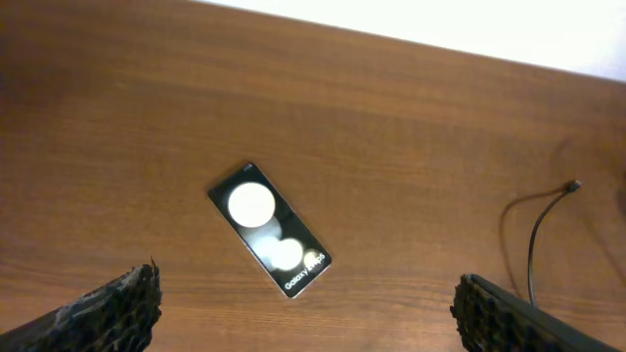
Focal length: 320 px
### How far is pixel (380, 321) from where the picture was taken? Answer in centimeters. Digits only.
38.3

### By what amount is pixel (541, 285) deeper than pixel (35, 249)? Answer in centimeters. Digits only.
9.4

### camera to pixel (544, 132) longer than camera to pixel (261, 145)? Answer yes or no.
Yes.

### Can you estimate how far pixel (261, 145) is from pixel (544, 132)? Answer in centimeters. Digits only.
46.6

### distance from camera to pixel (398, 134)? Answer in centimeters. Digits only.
47.3

